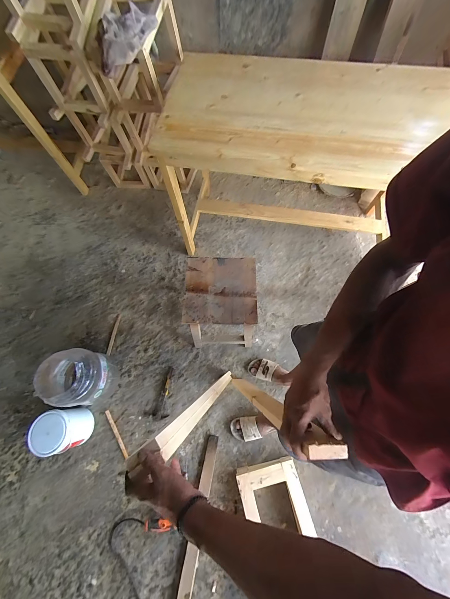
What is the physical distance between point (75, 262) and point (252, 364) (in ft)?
4.278

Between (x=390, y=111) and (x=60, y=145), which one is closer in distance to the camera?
(x=390, y=111)

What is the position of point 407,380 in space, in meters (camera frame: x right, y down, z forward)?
(0.222, 0.099, 0.288)

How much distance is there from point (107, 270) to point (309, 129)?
131.5 cm

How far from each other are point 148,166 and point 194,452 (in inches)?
66.29

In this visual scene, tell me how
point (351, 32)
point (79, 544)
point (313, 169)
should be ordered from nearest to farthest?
point (313, 169)
point (79, 544)
point (351, 32)

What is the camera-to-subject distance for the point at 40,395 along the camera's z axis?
3.257 feet

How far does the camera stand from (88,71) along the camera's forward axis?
99.5 cm

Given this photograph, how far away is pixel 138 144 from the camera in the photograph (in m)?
1.415

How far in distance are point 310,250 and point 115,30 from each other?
132.9cm

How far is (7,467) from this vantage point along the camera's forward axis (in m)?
1.162

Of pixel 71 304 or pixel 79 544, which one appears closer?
pixel 79 544

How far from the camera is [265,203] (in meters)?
1.662

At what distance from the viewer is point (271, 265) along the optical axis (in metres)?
1.483

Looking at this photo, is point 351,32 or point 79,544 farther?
point 351,32

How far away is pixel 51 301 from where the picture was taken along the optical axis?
4.843 ft

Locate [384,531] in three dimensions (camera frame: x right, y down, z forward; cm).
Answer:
(68.5, 99.8, 101.4)

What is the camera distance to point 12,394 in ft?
4.198

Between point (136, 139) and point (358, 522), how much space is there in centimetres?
222.2

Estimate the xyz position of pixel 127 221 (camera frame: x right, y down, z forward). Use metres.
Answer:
(-0.666, -0.537, 1.619)

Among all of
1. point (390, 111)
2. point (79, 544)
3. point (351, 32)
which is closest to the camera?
point (390, 111)

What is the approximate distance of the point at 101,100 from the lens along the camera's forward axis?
3.716 ft

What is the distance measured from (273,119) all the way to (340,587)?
1.120m
